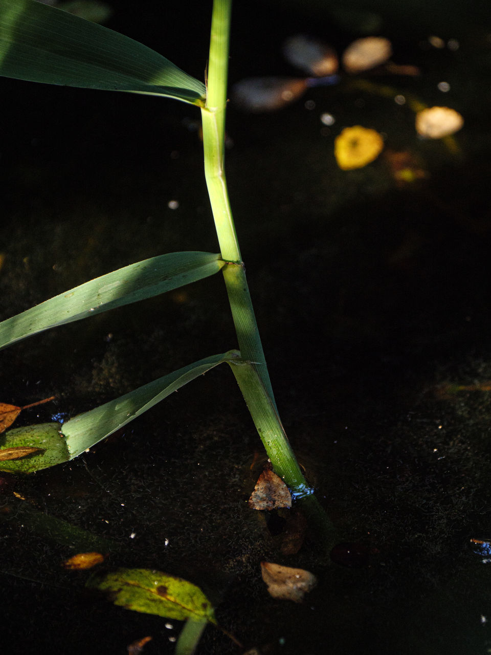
[INFO] the decaying leaf at pixel <155, 593> depth: 28 cm
[INFO] measured distance the out-of-focus leaf at pixel <131, 405> to the decaying leaf at pixel <155, 593>: 8 cm
[INFO] measured depth of pixel <438, 411>: 35 cm
[INFO] lens-to-pixel <44, 313> distance: 28 cm
[INFO] the out-of-focus leaf at pixel <131, 405> vs pixel <168, 322> nearer camera: the out-of-focus leaf at pixel <131, 405>
[INFO] distance from pixel <438, 411> to pixel <168, 322>: 15 cm
[INFO] pixel <134, 543> distance from lens: 29 cm
[INFO] pixel <44, 313>–pixel <134, 543> distance: 10 cm
